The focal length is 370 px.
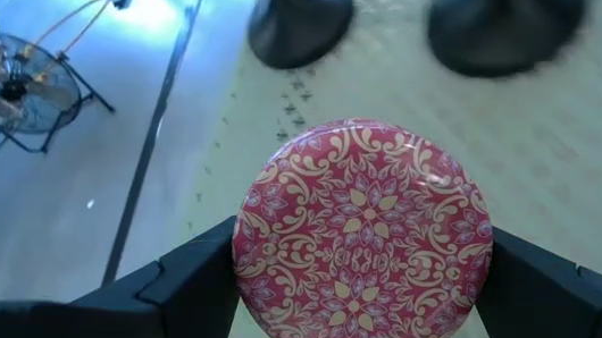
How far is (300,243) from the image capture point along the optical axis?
8.4 cm

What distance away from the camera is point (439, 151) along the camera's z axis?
80mm

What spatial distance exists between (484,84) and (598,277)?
0.112m

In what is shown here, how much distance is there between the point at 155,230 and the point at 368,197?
1.583 metres

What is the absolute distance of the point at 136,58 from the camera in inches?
80.25

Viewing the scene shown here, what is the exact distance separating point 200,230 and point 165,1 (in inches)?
90.20

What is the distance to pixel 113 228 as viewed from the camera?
163.1 centimetres

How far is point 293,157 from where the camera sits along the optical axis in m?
0.082

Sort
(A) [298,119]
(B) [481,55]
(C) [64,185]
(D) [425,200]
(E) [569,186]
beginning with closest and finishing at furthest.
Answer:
(D) [425,200] < (E) [569,186] < (B) [481,55] < (A) [298,119] < (C) [64,185]

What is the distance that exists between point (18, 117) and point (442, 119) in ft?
7.867

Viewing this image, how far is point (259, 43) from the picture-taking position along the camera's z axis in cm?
21.7

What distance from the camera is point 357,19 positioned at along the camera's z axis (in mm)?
204

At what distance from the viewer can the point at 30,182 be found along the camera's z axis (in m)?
2.023

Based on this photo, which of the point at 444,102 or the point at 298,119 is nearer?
the point at 444,102

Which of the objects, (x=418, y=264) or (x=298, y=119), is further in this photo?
(x=298, y=119)

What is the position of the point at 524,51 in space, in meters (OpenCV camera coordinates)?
(0.093, -0.049, 0.147)

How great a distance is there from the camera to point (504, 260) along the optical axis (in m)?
0.080

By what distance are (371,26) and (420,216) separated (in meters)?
0.148

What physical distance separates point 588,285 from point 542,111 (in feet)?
0.337

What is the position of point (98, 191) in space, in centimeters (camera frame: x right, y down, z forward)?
(-94.8, 10.4, 176.5)

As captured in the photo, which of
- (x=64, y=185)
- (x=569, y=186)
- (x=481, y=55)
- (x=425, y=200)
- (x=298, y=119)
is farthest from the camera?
(x=64, y=185)

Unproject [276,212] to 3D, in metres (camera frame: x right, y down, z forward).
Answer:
(-0.005, 0.010, 0.083)
